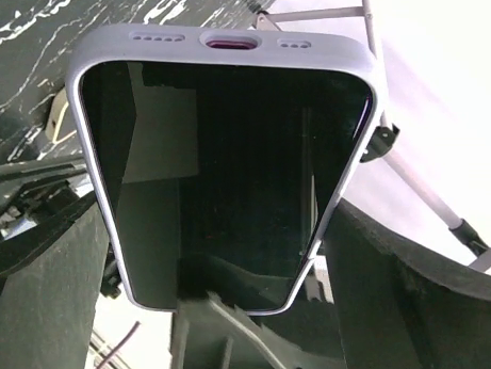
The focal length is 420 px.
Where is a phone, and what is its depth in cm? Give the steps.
Location: (224, 138)
Endpoints: (88, 164), (349, 176)
Apparent size = √((349 − 88)² + (176 − 164)²) = 261 px
Real size ≈ 7.1 cm
Depth = focal length × real size ÷ apparent size = 420 × 7.1 ÷ 261 = 11.4 cm
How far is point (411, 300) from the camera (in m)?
0.08
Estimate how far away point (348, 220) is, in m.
0.12
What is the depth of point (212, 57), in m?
0.09
